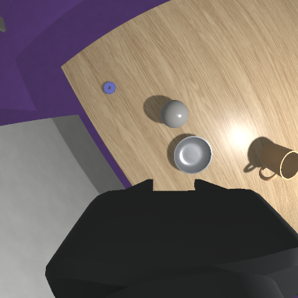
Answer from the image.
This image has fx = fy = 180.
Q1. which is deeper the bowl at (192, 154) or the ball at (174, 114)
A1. the bowl

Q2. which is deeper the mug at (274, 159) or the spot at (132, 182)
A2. the spot at (132, 182)

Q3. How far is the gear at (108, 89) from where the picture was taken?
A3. 41.4 cm

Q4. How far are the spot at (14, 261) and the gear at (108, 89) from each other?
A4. 50.9 cm

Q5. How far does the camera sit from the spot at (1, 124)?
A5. 119.4 cm

